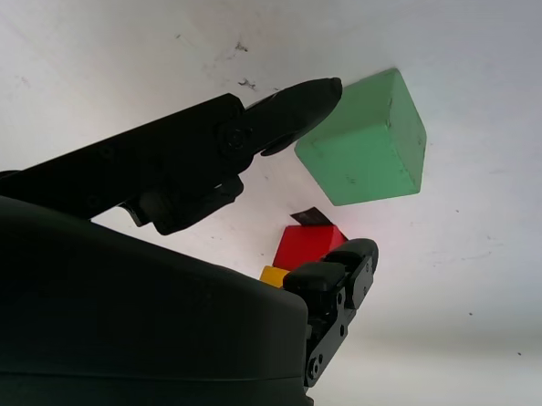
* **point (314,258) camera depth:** 28.5 centimetres
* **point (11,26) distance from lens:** 25.3 centimetres
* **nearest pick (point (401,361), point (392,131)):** Point (392,131)
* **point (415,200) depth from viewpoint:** 24.8 centimetres
